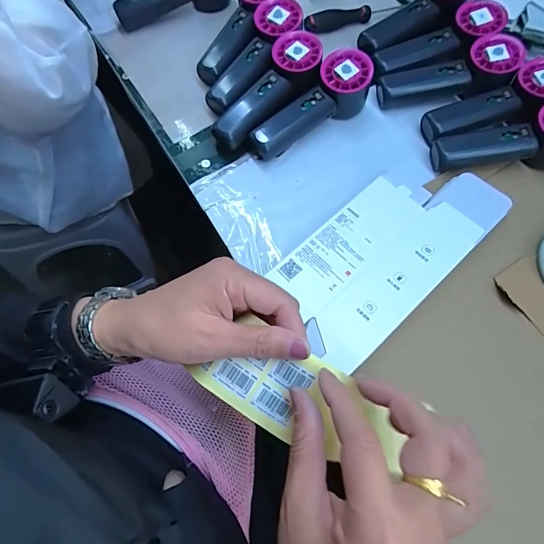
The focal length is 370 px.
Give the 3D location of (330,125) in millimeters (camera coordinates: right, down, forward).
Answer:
(71, -176, 452)

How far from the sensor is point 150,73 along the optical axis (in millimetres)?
481

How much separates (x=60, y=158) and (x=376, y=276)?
50.8 centimetres

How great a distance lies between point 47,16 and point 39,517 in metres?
0.481

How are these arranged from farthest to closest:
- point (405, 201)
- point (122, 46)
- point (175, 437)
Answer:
1. point (122, 46)
2. point (405, 201)
3. point (175, 437)

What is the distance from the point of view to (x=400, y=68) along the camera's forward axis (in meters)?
0.453

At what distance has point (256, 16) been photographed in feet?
1.457

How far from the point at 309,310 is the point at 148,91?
1.127 ft

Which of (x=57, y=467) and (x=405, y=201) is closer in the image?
(x=57, y=467)

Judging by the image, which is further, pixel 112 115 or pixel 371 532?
pixel 112 115

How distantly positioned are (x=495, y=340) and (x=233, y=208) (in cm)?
29.7

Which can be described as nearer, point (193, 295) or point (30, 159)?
point (193, 295)

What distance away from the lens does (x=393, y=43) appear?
464 mm

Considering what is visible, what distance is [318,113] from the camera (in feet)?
1.388

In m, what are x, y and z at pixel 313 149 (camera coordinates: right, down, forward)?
(0.050, -0.146, 0.444)

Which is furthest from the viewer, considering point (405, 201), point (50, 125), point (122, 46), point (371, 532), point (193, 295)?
point (122, 46)

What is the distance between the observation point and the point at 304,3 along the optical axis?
1.818ft

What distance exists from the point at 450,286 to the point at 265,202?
0.694 feet

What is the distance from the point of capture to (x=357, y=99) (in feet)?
1.492

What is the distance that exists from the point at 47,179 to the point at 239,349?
48.0cm

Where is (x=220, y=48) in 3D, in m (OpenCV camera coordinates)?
(-0.063, -0.274, 0.460)

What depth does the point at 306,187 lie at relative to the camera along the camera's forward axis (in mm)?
427

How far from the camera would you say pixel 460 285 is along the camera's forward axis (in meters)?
0.375
